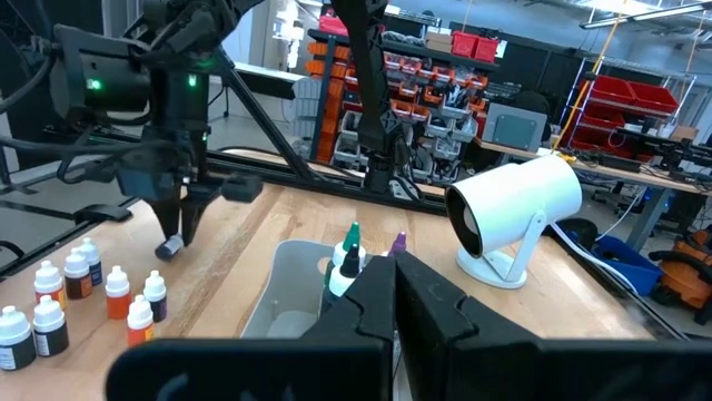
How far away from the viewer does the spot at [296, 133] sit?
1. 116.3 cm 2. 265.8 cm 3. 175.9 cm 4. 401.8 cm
2
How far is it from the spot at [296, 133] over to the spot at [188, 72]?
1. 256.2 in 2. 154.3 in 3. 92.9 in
3
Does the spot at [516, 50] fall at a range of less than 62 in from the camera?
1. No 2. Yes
1
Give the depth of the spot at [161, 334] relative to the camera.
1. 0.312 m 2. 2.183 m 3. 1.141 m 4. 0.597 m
1
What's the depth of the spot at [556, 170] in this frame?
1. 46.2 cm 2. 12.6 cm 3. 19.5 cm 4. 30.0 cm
1
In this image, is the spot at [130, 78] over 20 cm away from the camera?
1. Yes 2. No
1
